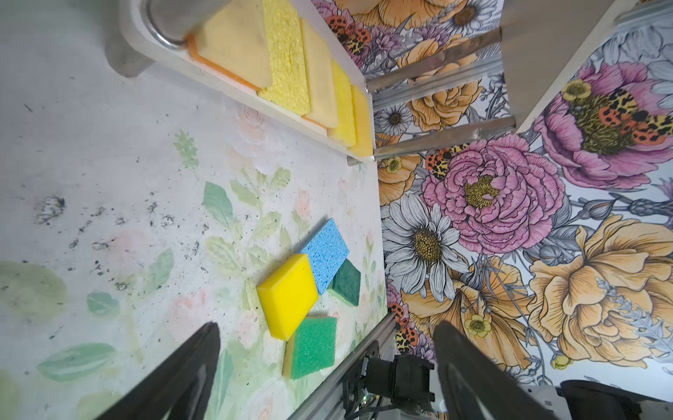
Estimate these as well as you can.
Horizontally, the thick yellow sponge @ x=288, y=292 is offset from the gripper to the left.
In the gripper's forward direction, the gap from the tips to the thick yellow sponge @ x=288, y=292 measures 16.0 cm.
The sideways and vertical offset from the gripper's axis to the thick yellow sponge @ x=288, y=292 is 5.2 cm to the left and 14.5 cm down.
